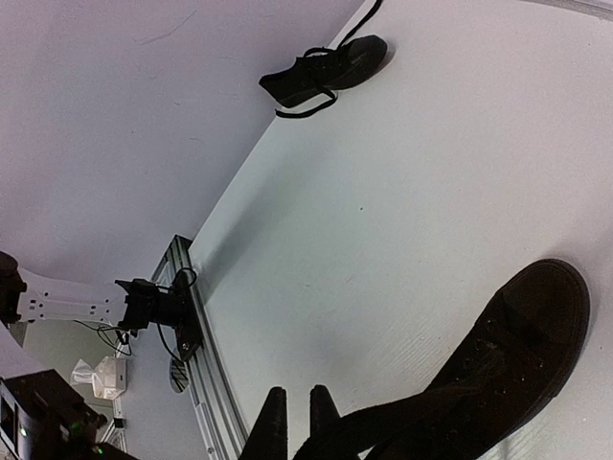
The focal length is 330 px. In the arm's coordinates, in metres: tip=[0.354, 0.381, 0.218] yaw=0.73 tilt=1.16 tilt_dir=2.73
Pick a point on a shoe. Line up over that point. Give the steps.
Shoe: at (508, 375)
Going straight down, the gripper lands at: (464, 386)
Error right in the picture ≈ 0.032 m
Error up in the picture ≈ 0.002 m
Picture right, in the arm's axes = (cos(yaw), sin(yaw)) = (cos(0.73), sin(0.73)) = (0.745, 0.667)
Picture up, in the arm's axes = (-sin(yaw), cos(yaw)) = (-0.667, 0.745)
Move = error right × picture right + error up × picture up = 0.032 × (0.745, 0.667) + 0.002 × (-0.667, 0.745) = (0.023, 0.023) m
New position = tip + move = (0.354, 0.381) + (0.023, 0.023) = (0.377, 0.404) m
Length of the move = √(0.023² + 0.023²) = 0.033 m
Already lined up (within 0.02 m)? 0.033 ≥ 0.02, so no
